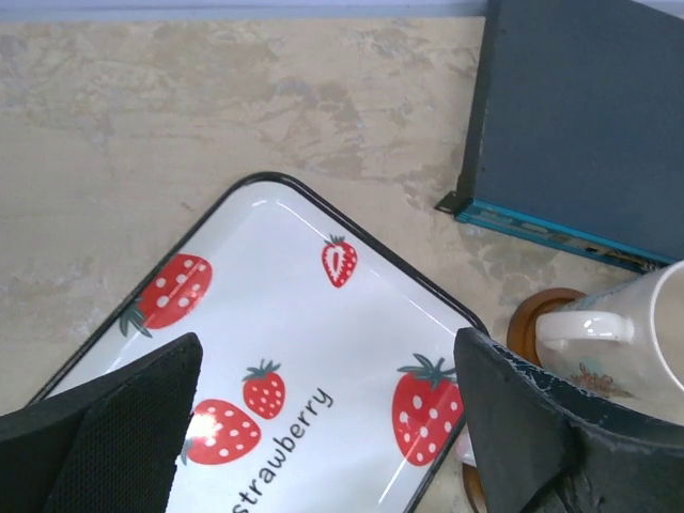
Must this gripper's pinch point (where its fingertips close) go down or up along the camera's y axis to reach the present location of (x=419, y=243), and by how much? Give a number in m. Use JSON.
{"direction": "up", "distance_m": 0.038}

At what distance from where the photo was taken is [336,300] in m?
0.383

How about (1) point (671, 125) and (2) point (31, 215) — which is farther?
(1) point (671, 125)

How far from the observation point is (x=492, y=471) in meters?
0.108

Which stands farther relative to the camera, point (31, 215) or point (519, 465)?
point (31, 215)

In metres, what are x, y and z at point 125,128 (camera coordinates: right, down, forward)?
(-0.185, -0.109, 0.397)

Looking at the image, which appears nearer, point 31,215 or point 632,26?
point 31,215

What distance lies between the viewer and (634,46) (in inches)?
18.26

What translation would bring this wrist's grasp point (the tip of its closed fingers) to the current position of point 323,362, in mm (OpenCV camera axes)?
(-11, 59, 220)

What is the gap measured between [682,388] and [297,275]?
0.895 feet

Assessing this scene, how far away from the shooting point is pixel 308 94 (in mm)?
436

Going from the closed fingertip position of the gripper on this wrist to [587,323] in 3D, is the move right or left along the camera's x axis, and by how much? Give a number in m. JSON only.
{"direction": "right", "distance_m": 0.155}

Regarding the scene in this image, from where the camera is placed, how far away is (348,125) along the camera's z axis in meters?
0.434

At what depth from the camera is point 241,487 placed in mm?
335

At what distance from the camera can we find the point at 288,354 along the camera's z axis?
1.201ft

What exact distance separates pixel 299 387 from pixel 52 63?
349 millimetres

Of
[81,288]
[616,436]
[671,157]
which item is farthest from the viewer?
[671,157]

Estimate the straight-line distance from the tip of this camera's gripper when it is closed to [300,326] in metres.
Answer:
0.229

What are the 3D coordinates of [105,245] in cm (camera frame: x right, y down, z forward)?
(-18.8, -0.9, 36.8)

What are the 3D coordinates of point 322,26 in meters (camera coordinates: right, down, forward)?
(-0.020, -0.230, 0.460)

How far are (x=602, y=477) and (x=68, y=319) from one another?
37.6cm

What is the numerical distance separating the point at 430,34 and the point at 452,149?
5.26 inches

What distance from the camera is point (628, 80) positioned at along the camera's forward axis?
450 millimetres

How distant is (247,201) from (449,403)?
238 mm

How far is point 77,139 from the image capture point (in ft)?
1.271

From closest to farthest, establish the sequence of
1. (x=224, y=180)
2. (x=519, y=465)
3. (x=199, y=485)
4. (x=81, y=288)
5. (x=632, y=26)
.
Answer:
1. (x=519, y=465)
2. (x=199, y=485)
3. (x=81, y=288)
4. (x=224, y=180)
5. (x=632, y=26)

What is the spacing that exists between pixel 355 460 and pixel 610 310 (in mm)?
214
